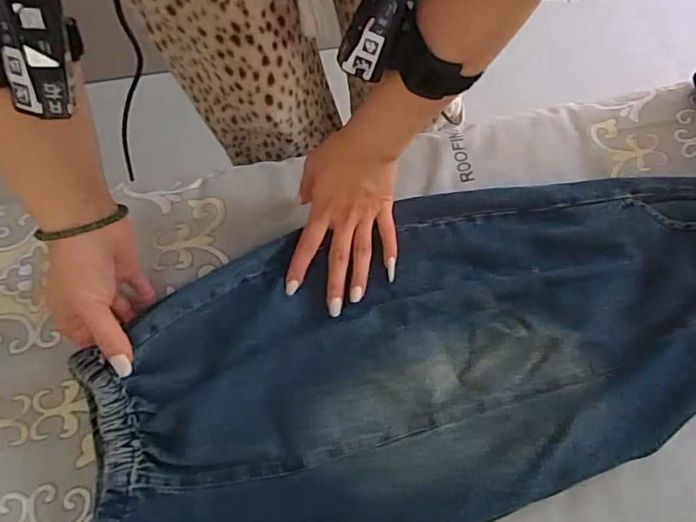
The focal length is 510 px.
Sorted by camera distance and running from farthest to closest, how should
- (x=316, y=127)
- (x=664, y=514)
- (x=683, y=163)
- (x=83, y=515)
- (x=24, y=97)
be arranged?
1. (x=316, y=127)
2. (x=683, y=163)
3. (x=83, y=515)
4. (x=664, y=514)
5. (x=24, y=97)

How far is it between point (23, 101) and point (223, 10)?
0.251 meters

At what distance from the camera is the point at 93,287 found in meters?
0.431

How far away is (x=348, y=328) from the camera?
0.497m

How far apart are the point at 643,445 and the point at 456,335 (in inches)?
7.27

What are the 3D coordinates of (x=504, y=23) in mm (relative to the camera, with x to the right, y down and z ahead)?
(106, -158, 333)

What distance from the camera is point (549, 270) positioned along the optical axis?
0.496 meters

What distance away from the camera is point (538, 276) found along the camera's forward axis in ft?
1.625

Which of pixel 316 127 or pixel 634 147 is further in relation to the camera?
pixel 316 127

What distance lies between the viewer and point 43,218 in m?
0.408

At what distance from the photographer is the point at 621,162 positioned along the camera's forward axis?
0.553 metres

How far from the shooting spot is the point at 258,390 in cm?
47.0

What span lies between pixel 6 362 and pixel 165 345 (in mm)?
150

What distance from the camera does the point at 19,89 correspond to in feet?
1.131

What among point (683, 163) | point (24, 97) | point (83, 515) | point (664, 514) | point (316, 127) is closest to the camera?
point (24, 97)

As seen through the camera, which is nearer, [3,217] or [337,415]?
[337,415]

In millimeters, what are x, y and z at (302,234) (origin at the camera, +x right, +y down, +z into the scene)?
(-39, -26, 517)

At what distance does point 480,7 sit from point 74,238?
0.335 metres

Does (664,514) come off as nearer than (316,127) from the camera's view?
Yes

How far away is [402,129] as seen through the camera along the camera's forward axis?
432mm

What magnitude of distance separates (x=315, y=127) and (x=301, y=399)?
38.9 cm

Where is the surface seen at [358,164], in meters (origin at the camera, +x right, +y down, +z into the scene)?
(0.014, -0.089, 0.479)

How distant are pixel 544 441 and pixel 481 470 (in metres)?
0.058
